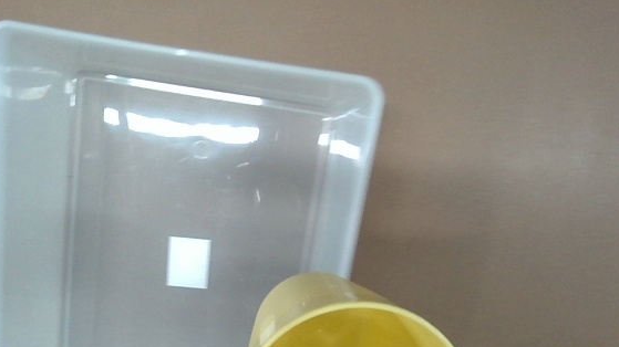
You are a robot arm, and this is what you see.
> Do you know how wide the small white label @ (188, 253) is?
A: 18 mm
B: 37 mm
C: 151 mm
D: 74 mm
B: 37 mm
